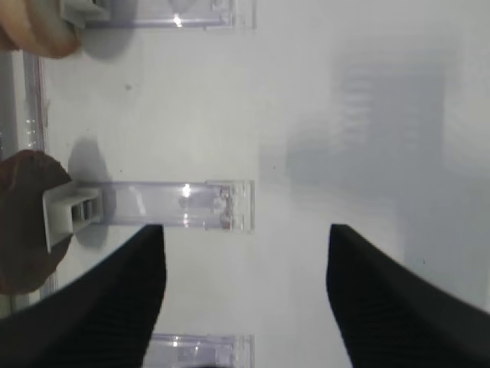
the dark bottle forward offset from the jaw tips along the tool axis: Dark bottle not found
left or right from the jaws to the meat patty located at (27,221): Left
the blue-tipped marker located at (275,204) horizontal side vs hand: Not found
